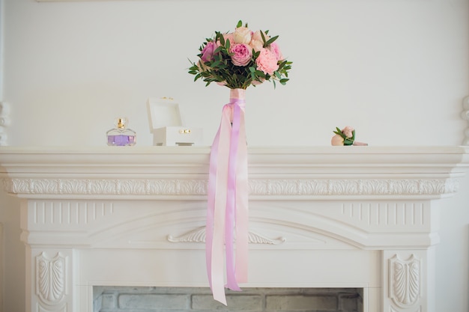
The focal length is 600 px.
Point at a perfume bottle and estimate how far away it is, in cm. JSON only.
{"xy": [121, 134], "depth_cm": 179.1}
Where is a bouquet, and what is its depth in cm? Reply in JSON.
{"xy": [240, 59], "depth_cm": 154.4}
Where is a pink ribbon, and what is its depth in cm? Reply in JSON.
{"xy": [228, 201], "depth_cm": 158.3}
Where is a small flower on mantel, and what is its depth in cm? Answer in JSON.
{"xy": [345, 137], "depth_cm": 166.8}
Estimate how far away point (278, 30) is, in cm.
192.5
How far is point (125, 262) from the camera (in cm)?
166.7
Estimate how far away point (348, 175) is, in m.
1.602
